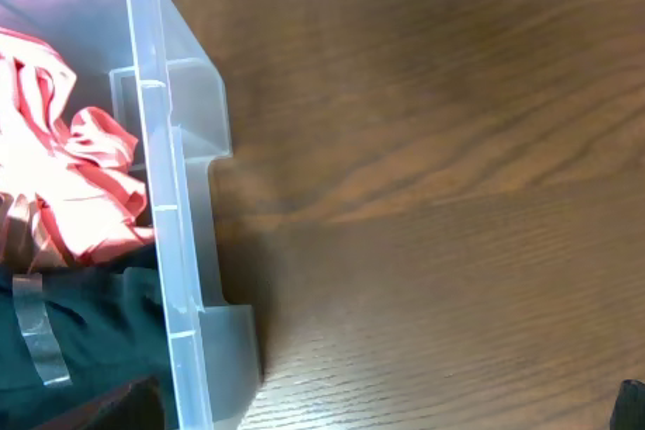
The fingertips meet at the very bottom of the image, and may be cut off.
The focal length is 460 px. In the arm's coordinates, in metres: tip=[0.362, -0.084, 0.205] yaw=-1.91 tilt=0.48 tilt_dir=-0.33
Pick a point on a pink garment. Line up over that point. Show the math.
Pink garment: at (42, 196)
Going straight down, the gripper lands at: (390, 317)
Offset right in the picture: about -0.196 m
Offset up in the picture: about 0.073 m
Picture right, in the arm's axes = (cos(yaw), sin(yaw)) = (cos(-1.91), sin(-1.91)) = (-0.333, -0.943)
Picture up, in the arm's axes = (-sin(yaw), cos(yaw)) = (0.943, -0.333)
Move = offset right * picture right + offset up * picture up = -0.196 * (-0.333, -0.943) + 0.073 * (0.943, -0.333) = (0.134, 0.161) m
Target = tip + move = (0.362, -0.084) + (0.134, 0.161) = (0.496, 0.077) m
Distance to move = sqrt(0.134^2 + 0.161^2) = 0.209 m
Already lined up (within 0.02 m)? 0.209 >= 0.02, so no
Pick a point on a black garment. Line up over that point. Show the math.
Black garment: at (104, 300)
Going straight down, the gripper lands at: (390, 317)
Offset right in the picture: about -0.146 m
Offset up in the picture: about 0.015 m
Picture right, in the arm's axes = (cos(yaw), sin(yaw)) = (cos(-1.91), sin(-1.91)) = (-0.333, -0.943)
Picture up, in the arm's axes = (-sin(yaw), cos(yaw)) = (0.943, -0.333)
Move = offset right * picture right + offset up * picture up = -0.146 * (-0.333, -0.943) + 0.015 * (0.943, -0.333) = (0.063, 0.133) m
Target = tip + move = (0.362, -0.084) + (0.063, 0.133) = (0.425, 0.049) m
Distance to move = sqrt(0.063^2 + 0.133^2) = 0.147 m
Already lined up (within 0.02 m)? 0.147 >= 0.02, so no
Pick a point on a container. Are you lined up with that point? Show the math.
Container: at (176, 117)
Going straight down, the gripper lands at: (390, 317)
Offset right in the picture: about -0.090 m
Offset up in the picture: about 0.096 m
Picture right, in the arm's axes = (cos(yaw), sin(yaw)) = (cos(-1.91), sin(-1.91)) = (-0.333, -0.943)
Picture up, in the arm's axes = (-sin(yaw), cos(yaw)) = (0.943, -0.333)
Move = offset right * picture right + offset up * picture up = -0.090 * (-0.333, -0.943) + 0.096 * (0.943, -0.333) = (0.120, 0.053) m
Target = tip + move = (0.362, -0.084) + (0.120, 0.053) = (0.482, -0.031) m
Distance to move = sqrt(0.120^2 + 0.053^2) = 0.131 m
Lined up (within 0.02 m)? 0.131 >= 0.02, so no
